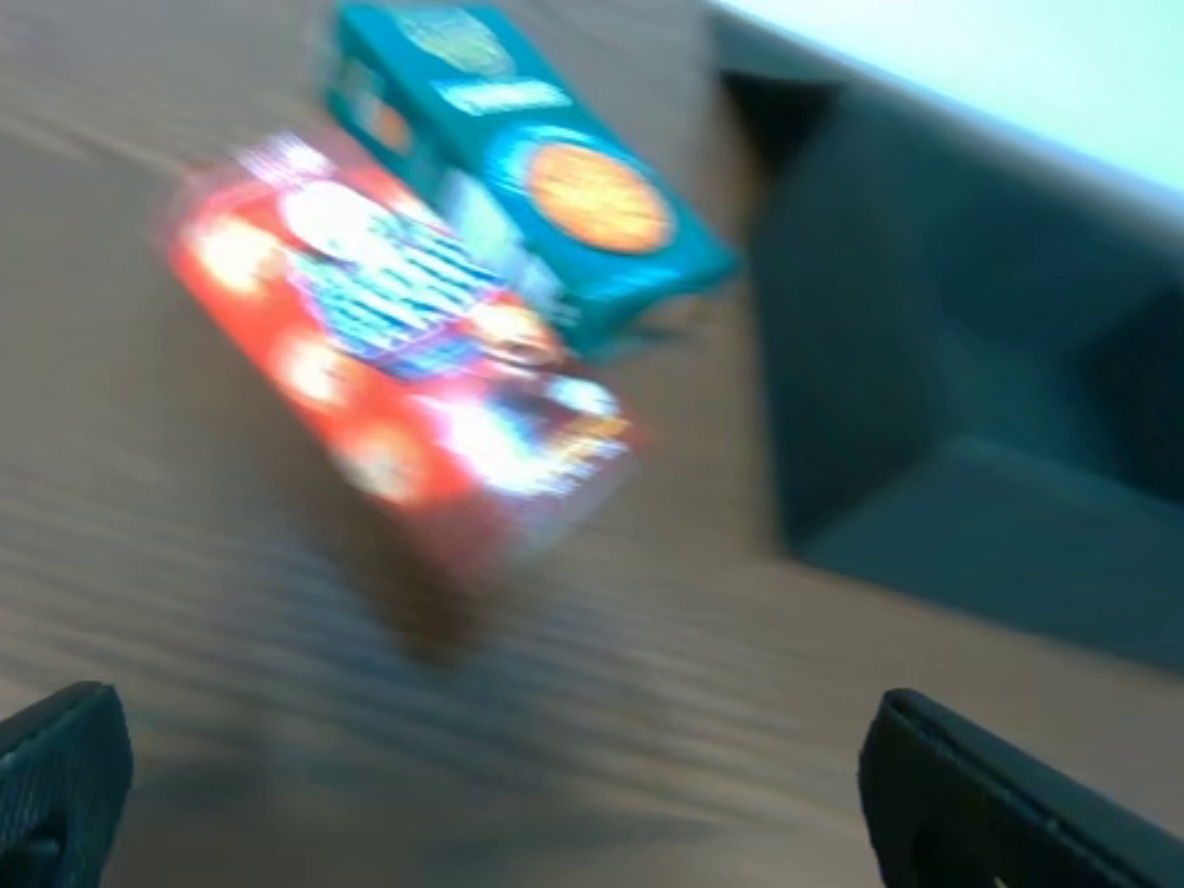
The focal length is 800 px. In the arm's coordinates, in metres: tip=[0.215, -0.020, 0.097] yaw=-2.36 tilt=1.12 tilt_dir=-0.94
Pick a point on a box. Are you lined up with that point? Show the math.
Box: at (403, 349)
Where the gripper would land if it went straight down: (332, 873)
Offset right in the image ≈ -0.003 m
Offset up in the image ≈ 0.119 m
Image right, in the arm's axes = (cos(yaw), sin(yaw)) = (cos(-2.36), sin(-2.36)) = (-0.710, -0.704)
Image up, in the arm's axes = (-sin(yaw), cos(yaw)) = (0.704, -0.710)
Move = offset right × image right + offset up × image up = -0.003 × (-0.710, -0.704) + 0.119 × (0.704, -0.710) = (0.086, -0.082) m
New position = tip + move = (0.215, -0.020) + (0.086, -0.082) = (0.301, -0.102) m
Length of the move = √(0.086² + (-0.082)²) = 0.119 m
Lined up (within 0.02 m)? 0.119 ≥ 0.02, so no
